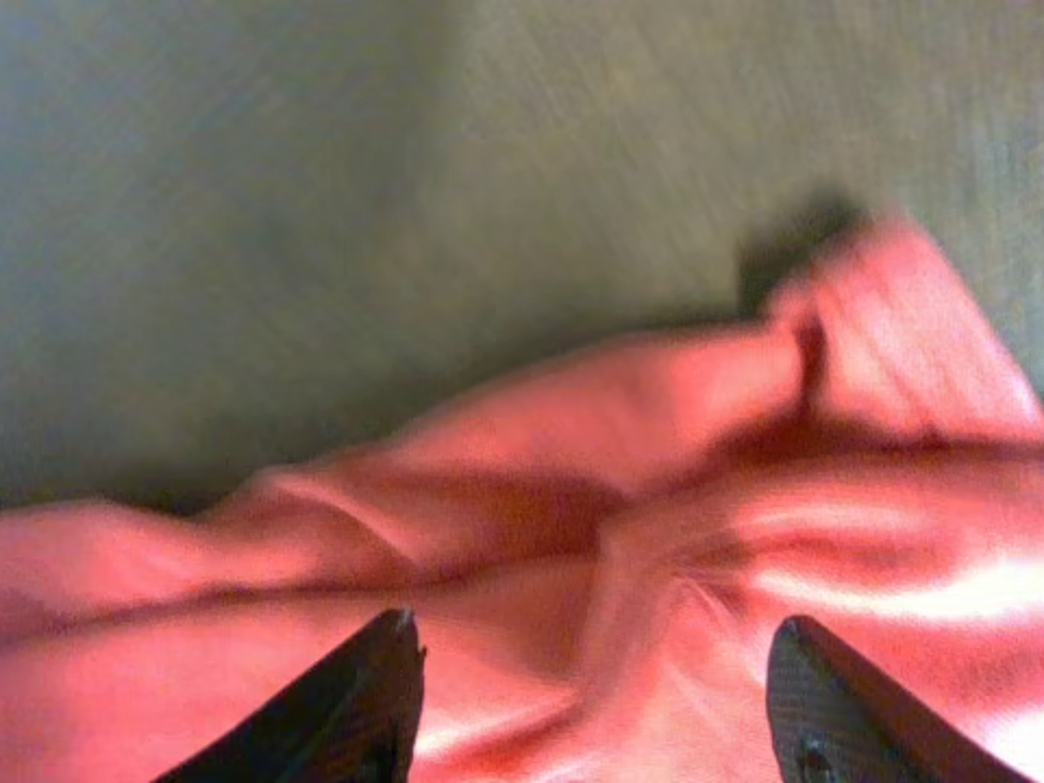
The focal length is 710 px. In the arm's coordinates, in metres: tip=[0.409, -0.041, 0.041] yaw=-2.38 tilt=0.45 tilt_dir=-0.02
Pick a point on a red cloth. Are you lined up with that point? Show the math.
Red cloth: at (710, 481)
Spot straight below the gripper: (655, 562)
Gap right in the picture ≈ 0.008 m
Gap up in the picture ≈ 0.014 m
Picture right, in the arm's axes = (cos(yaw), sin(yaw)) = (cos(-2.38), sin(-2.38)) = (-0.724, -0.690)
Picture up, in the arm's axes = (-sin(yaw), cos(yaw)) = (0.690, -0.724)
Move = gap right × picture right + gap up × picture up = 0.008 × (-0.724, -0.690) + 0.014 × (0.690, -0.724) = (0.004, -0.016) m
New position = tip + move = (0.409, -0.041) + (0.004, -0.016) = (0.413, -0.057) m
Length of the move = √(0.004² + (-0.016)²) = 0.016 m
Lined up (within 0.02 m)? 0.016 < 0.02, so yes
